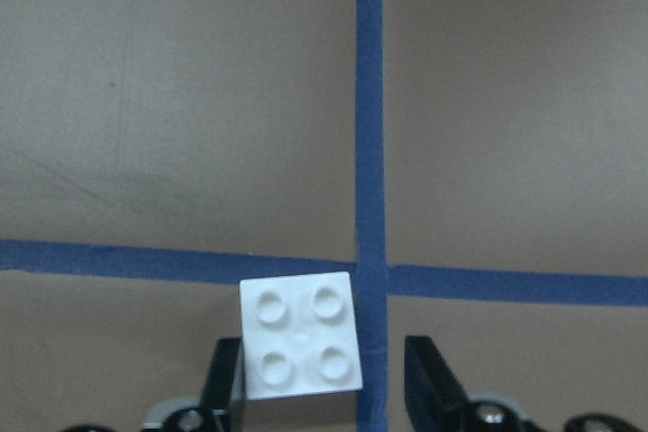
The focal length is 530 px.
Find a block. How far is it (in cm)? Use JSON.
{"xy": [298, 319], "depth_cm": 15.1}
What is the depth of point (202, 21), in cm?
20.0
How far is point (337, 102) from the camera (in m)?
0.193
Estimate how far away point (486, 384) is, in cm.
16.6
